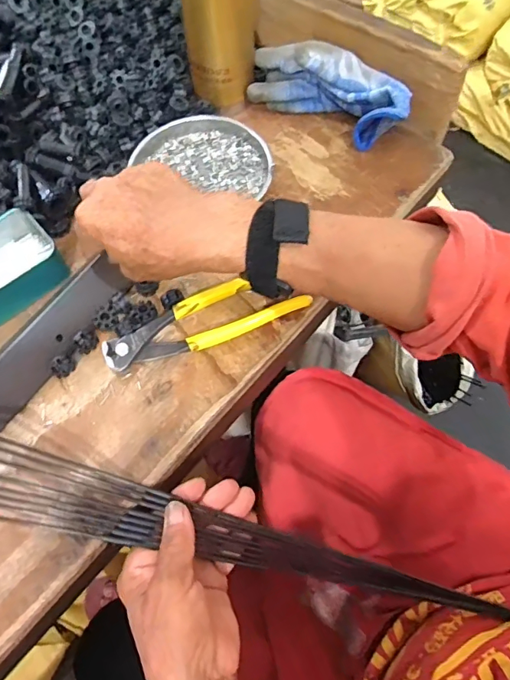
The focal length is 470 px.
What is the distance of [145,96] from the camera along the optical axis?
0.461 meters

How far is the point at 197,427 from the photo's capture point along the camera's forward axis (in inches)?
13.72

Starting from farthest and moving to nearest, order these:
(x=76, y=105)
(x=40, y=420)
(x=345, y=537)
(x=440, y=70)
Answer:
(x=345, y=537)
(x=76, y=105)
(x=440, y=70)
(x=40, y=420)

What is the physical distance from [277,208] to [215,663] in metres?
0.276

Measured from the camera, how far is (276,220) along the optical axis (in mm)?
279

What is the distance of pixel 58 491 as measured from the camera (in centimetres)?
32.8

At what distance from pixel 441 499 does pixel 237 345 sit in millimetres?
247

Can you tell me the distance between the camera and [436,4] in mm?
1346

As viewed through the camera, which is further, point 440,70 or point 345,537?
point 345,537

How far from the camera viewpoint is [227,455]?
885 mm

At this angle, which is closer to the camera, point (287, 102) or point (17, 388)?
point (17, 388)

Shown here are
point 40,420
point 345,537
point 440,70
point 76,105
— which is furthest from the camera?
point 345,537

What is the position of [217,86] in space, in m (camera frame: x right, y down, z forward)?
(-0.037, -0.251, 0.468)

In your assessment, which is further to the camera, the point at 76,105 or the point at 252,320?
the point at 76,105

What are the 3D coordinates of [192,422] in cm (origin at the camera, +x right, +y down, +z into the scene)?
(-4.6, 6.1, 35.0)

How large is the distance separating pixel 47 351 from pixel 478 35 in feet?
5.070

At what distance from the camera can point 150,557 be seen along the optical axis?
0.309 m

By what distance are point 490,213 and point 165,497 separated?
1674 millimetres

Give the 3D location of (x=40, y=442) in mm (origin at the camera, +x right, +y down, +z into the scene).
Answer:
(-158, 76, 348)

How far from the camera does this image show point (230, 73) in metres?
0.459

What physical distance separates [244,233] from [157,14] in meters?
0.363

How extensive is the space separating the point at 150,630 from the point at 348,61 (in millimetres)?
481

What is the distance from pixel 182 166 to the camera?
457 mm
